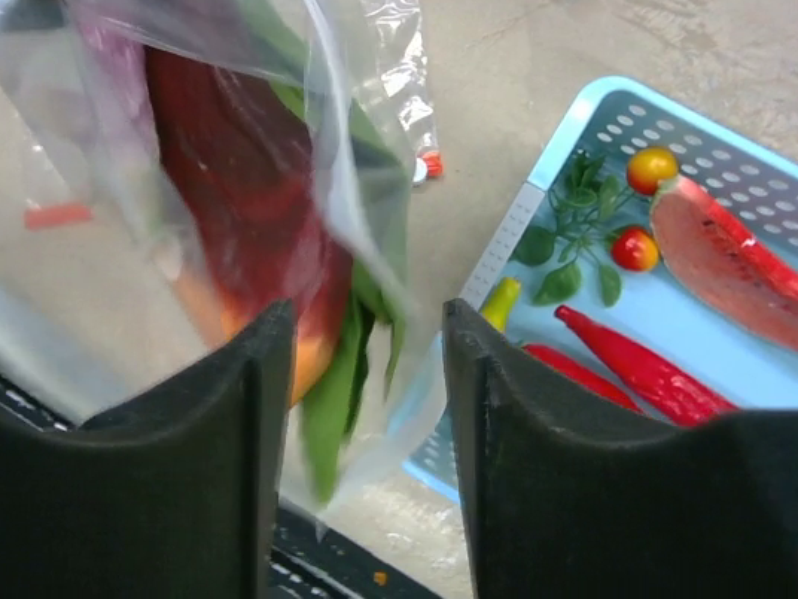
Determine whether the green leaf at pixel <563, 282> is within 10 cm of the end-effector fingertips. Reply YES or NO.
NO
